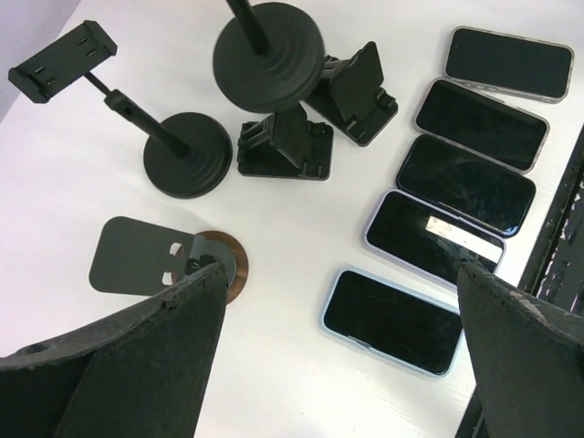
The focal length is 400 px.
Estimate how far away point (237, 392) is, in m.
0.442
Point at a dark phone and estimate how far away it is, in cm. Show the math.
Location: (411, 328)
Edges: (331, 297), (455, 348)
Size in pixels = sqrt((455 - 331)**2 + (348 - 297)**2) = 134 px
Real size ~ 14.4 cm
Depth = focal length * real size / size in pixels = 400 * 14.4 / 134 = 43.0 cm
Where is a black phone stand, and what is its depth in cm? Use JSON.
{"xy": [351, 100], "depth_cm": 43.4}
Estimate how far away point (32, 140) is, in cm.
52.8
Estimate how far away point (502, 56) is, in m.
0.485
